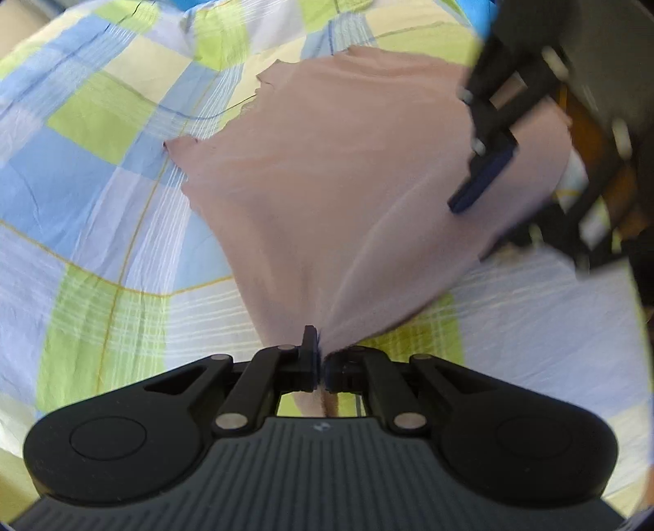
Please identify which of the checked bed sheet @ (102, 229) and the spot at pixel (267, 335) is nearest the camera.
the spot at pixel (267, 335)
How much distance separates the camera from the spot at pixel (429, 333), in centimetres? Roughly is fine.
around 17 cm
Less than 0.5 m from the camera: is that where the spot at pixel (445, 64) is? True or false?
true
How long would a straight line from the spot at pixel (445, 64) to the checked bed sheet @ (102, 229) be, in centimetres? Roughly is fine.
around 45 cm
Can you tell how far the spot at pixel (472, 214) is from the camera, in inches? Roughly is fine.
around 7 in
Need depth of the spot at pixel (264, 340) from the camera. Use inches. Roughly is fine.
around 8 in
